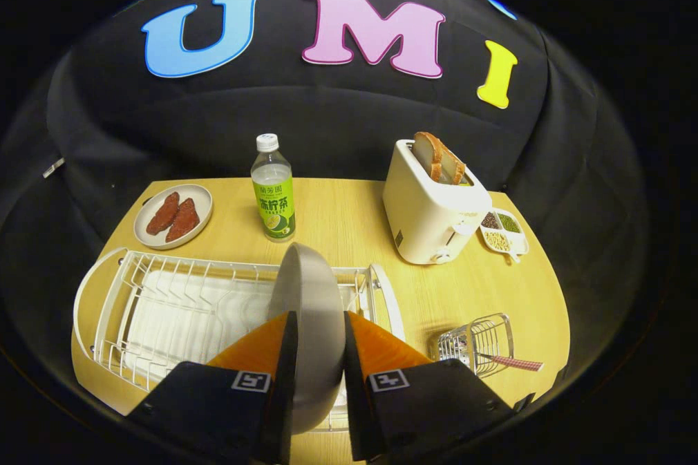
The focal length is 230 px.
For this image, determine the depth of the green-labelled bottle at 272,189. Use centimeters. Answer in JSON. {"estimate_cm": 30.5}
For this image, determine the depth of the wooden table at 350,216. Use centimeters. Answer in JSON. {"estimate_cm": 44.4}
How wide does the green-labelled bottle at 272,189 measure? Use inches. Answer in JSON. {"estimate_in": 2.2}
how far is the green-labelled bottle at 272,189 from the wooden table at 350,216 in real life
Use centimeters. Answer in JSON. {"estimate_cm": 19.1}
